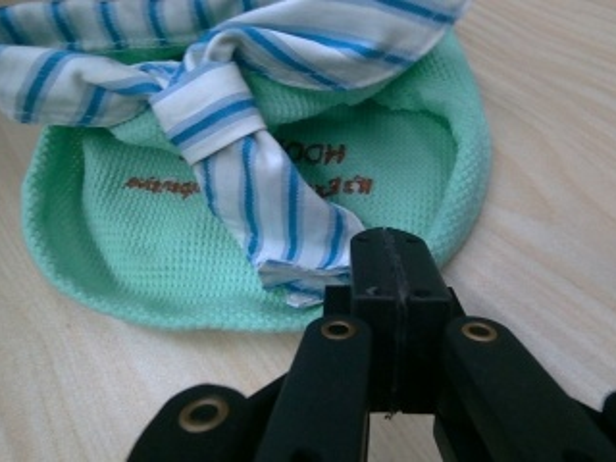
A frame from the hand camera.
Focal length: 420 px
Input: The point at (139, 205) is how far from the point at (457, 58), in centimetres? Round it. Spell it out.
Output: Thirteen centimetres.
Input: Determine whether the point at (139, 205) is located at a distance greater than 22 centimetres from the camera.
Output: No.
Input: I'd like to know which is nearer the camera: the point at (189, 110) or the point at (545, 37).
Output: The point at (189, 110).
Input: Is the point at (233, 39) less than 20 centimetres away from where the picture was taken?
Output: Yes.
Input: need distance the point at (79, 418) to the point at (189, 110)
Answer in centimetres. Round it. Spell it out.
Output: Ten centimetres.
